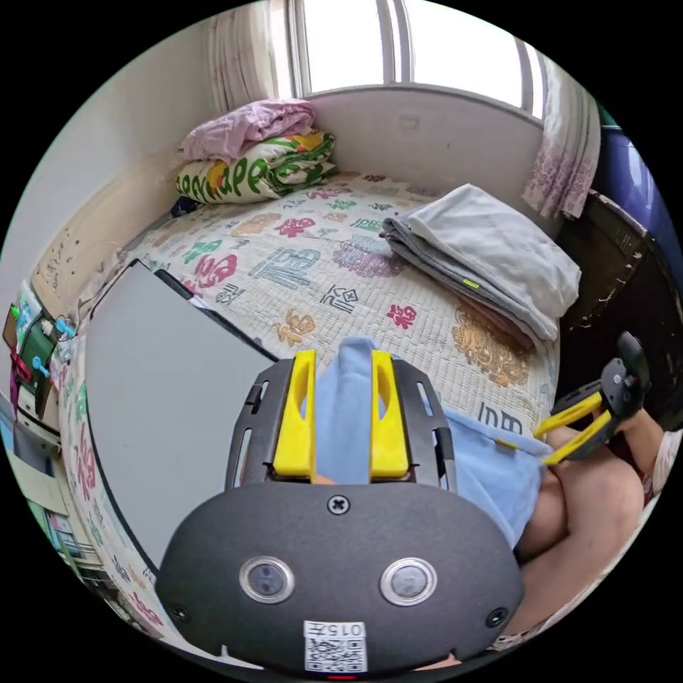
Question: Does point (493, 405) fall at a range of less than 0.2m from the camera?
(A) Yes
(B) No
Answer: B

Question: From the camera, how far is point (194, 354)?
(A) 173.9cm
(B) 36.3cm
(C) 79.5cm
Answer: B

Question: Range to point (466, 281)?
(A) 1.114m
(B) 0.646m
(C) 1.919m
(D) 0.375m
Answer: D

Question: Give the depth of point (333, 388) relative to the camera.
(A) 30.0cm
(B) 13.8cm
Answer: A

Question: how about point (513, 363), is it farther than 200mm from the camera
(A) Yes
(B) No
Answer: A

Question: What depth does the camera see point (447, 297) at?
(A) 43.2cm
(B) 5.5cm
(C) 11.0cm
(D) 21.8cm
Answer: A

